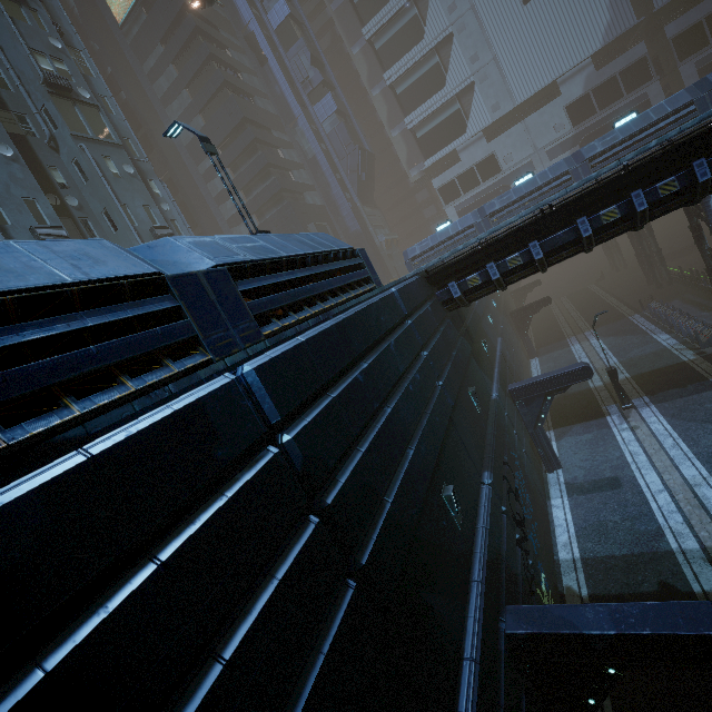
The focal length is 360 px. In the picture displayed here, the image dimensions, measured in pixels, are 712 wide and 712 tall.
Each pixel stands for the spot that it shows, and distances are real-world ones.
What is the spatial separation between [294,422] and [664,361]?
27005 millimetres

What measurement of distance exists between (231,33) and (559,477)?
56.4 m

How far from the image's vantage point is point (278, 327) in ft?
18.0

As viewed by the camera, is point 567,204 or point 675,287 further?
point 675,287

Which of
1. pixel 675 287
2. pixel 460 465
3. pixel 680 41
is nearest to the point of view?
pixel 460 465

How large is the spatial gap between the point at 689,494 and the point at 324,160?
4612 cm

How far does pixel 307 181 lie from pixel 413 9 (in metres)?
24.2

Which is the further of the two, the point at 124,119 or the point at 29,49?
the point at 124,119

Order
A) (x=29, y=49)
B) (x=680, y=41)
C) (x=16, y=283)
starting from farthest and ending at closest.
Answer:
(x=680, y=41)
(x=29, y=49)
(x=16, y=283)

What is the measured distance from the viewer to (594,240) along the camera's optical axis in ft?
34.7

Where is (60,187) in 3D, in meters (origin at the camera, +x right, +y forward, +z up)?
(-16.06, 19.36, 9.17)

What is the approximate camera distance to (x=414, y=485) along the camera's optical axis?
6266 mm

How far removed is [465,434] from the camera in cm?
1033

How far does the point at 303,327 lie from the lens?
602 centimetres

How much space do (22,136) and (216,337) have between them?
2388 centimetres

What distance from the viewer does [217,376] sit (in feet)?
13.8

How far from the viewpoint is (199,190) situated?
4138cm

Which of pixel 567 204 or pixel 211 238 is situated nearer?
pixel 211 238

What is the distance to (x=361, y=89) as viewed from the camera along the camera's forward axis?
2381 inches

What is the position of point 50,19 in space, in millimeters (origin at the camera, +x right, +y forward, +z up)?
(-19569, 22812, 21565)

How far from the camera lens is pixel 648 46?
39.5m

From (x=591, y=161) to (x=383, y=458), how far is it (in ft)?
80.0

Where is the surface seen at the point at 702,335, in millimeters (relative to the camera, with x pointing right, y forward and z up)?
(21476, 22062, 1275)
